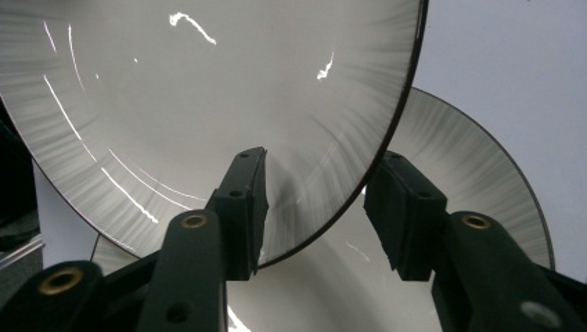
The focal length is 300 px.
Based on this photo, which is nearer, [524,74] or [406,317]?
[406,317]

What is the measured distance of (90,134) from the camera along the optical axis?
0.157 meters

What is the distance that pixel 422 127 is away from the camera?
152 mm

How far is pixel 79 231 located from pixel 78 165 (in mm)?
61

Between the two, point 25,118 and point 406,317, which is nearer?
point 406,317

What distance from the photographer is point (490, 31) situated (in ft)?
0.809

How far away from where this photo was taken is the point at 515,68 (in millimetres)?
212

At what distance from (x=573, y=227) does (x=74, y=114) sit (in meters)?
0.250

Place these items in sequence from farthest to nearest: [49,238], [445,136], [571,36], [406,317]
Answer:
[571,36] → [49,238] → [445,136] → [406,317]

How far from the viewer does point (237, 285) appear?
141mm

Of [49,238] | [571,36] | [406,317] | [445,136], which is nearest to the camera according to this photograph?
[406,317]

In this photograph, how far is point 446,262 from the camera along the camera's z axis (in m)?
0.067

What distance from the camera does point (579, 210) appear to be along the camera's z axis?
0.460 ft

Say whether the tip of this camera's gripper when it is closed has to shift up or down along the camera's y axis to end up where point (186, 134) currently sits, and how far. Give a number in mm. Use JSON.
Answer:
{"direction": "up", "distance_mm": 23}

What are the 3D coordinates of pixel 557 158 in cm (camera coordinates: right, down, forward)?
(14.2, -0.4, 16.0)

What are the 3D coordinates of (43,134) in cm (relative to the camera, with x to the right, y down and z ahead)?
(-12.3, -1.5, 14.7)

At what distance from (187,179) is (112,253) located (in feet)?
0.156

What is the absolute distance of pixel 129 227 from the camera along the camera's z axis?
142mm

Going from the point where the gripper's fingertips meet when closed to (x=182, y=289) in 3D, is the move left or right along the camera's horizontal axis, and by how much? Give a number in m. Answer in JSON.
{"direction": "left", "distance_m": 0.027}

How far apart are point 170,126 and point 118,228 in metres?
0.058

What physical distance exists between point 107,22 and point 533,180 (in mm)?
240

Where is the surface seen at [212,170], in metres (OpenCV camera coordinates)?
(-0.041, 0.003, 0.154)

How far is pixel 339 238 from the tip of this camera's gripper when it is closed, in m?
0.048

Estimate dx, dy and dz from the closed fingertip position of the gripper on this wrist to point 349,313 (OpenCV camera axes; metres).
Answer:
(0.015, 0.055, 0.013)

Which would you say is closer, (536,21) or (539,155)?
(539,155)

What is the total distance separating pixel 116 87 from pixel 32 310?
0.145 m

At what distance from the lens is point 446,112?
0.466 ft
